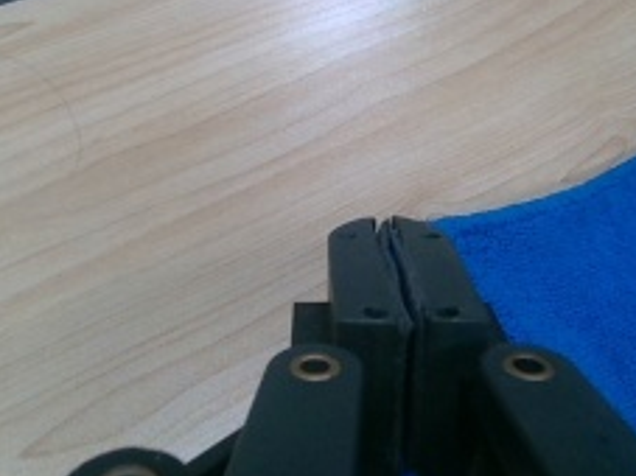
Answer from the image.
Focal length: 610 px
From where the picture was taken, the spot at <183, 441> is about 16.4 centimeters away.
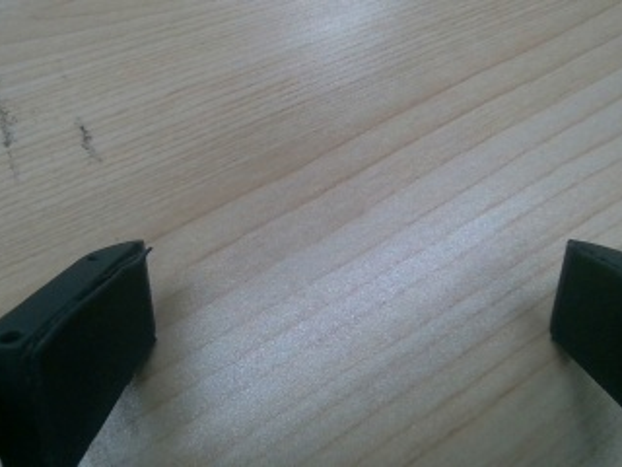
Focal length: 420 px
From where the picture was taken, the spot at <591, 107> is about 12.7 centimeters away.
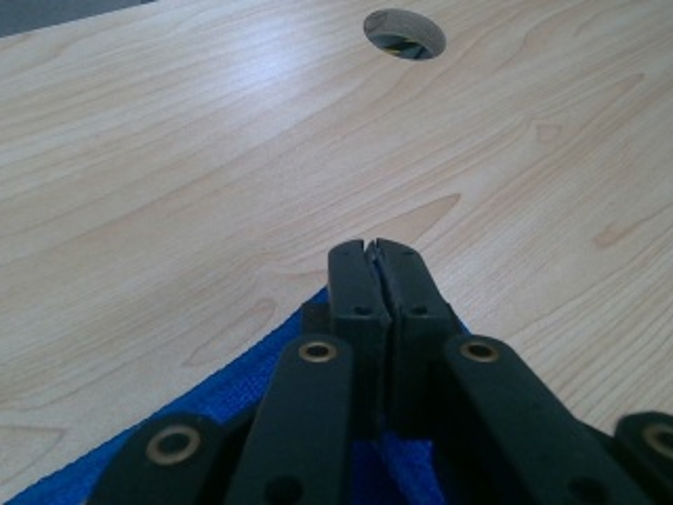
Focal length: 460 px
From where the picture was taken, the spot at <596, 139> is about 24.2 centimeters away.
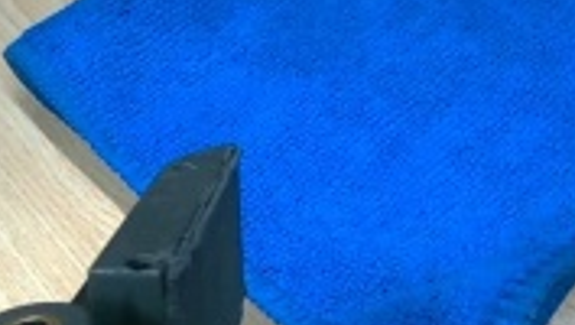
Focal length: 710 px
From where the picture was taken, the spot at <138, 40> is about 19.3 centimeters away.
